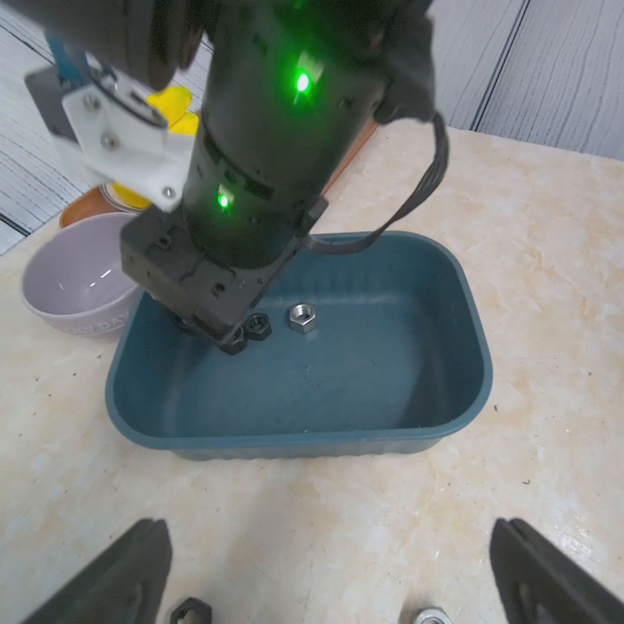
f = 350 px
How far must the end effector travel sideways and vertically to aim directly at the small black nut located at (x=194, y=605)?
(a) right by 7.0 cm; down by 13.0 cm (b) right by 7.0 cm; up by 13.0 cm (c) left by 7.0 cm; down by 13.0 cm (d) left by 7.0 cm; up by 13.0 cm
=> (c)
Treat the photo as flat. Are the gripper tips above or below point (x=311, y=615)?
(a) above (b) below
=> (a)
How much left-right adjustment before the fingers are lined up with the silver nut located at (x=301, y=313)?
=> left by 1.4 cm
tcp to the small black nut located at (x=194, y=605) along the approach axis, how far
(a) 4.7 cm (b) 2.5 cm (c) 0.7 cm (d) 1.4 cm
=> (a)
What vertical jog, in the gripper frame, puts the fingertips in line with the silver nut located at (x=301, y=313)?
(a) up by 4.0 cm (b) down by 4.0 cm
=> (b)
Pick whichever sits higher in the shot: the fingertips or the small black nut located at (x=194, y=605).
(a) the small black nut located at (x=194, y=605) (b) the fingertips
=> (b)
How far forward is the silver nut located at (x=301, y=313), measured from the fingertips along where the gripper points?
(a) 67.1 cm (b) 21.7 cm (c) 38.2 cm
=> (b)
